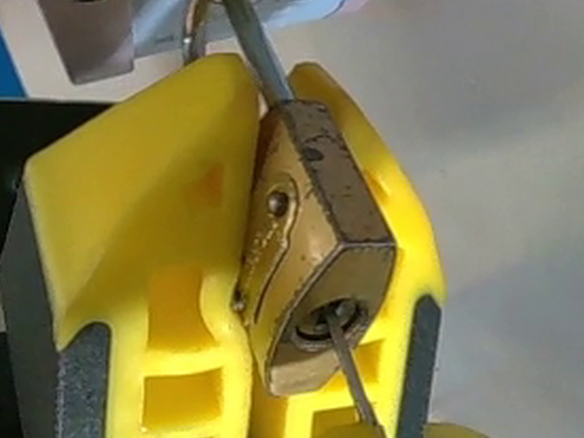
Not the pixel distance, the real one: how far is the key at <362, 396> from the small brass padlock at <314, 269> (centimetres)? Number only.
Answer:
1.9
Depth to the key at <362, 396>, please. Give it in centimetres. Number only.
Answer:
10.2
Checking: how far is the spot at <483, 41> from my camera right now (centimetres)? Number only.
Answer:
18.1
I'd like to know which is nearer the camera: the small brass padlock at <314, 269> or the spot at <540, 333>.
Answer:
small brass padlock at <314, 269>
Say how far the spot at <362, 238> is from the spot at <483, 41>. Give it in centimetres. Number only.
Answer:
10.3
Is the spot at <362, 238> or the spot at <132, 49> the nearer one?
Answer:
spot at <362, 238>
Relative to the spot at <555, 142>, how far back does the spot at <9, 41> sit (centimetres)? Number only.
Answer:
54.9
